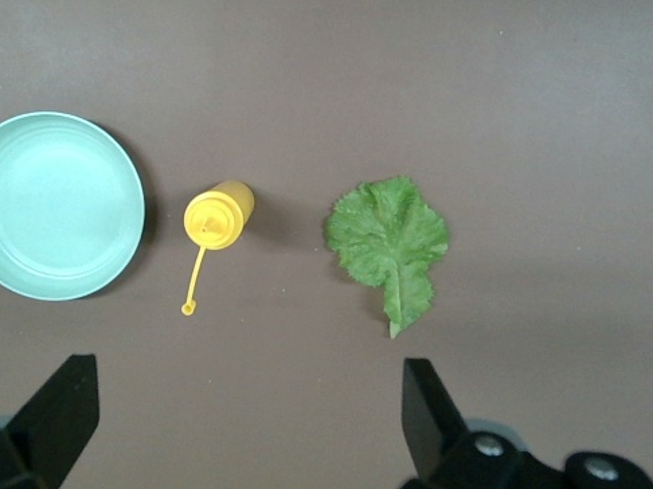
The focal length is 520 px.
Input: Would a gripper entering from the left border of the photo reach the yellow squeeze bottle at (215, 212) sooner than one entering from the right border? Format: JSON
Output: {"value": "yes"}
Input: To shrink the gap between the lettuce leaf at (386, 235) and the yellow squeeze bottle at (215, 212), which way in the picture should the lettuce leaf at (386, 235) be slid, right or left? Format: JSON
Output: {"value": "left"}
